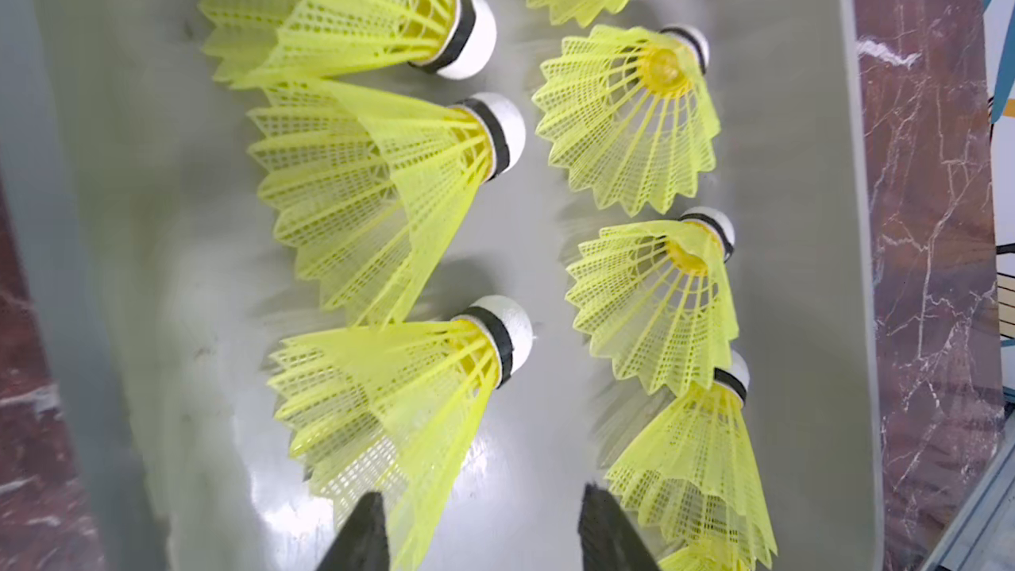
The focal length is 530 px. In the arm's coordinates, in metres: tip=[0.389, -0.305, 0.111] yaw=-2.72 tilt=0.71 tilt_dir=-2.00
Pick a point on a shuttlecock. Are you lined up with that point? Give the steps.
Shuttlecock: pixel (382, 413)
Where the gripper would land if lowered straight down: (402, 438)
Gap right in the image ≈ -0.005 m
Gap up in the image ≈ 0.007 m
Image right, in the arm's axes = (cos(yaw), sin(yaw)) = (cos(-2.72), sin(-2.72)) = (-0.912, -0.409)
Image up, in the arm's axes = (-sin(yaw), cos(yaw)) = (0.409, -0.912)
Move = gap right · image right + gap up · image up = -0.005 · (-0.912, -0.409) + 0.007 · (0.409, -0.912) = (0.007, -0.004) m
New position = tip + move = (0.389, -0.305) + (0.007, -0.004) = (0.396, -0.309) m
Distance to move = √(0.007² + (-0.004)²) = 0.008 m
Lined up (within 0.02 m)? 0.008 < 0.02, so yes
